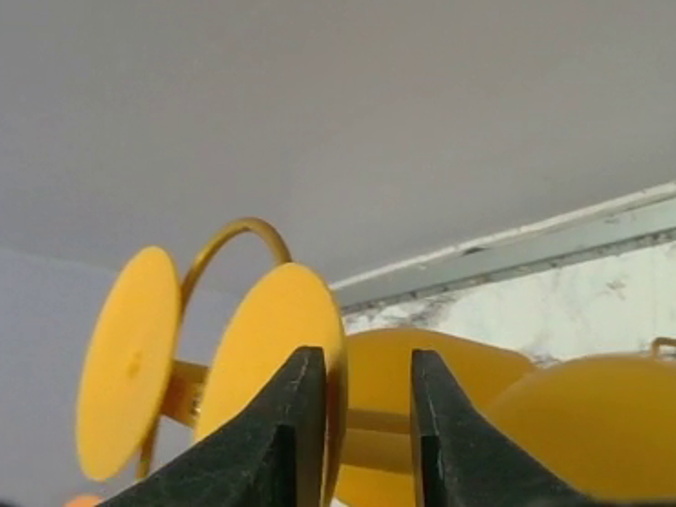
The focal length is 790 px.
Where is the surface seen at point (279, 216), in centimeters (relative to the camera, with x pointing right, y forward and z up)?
(-4.5, 64.4, 3.0)

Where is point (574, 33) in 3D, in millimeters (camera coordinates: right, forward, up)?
(106, 345, 98)

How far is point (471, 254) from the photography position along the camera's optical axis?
66.3 cm

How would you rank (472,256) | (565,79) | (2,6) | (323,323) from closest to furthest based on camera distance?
(323,323)
(2,6)
(565,79)
(472,256)

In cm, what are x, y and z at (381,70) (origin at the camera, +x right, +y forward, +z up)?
(2.3, 39.3, 9.1)

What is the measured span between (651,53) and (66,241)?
588 millimetres

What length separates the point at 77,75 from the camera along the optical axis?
0.423 m

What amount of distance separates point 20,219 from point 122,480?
0.510 metres

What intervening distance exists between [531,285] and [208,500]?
534 millimetres

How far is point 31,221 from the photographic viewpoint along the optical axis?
0.718 meters

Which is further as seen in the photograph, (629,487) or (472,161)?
(472,161)

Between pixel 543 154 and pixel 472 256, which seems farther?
pixel 472 256

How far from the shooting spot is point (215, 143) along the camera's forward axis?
50.4 cm

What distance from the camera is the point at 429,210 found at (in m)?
0.603

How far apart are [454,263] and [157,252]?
0.447m

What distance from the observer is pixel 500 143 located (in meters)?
0.468

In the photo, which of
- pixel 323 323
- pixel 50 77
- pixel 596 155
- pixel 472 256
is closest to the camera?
pixel 323 323

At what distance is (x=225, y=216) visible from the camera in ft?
2.151

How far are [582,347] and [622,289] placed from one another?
0.164 feet

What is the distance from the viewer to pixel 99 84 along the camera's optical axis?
1.426 feet

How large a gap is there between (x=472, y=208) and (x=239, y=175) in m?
0.173

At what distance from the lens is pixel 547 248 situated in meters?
0.586

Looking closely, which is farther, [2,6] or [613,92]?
[613,92]
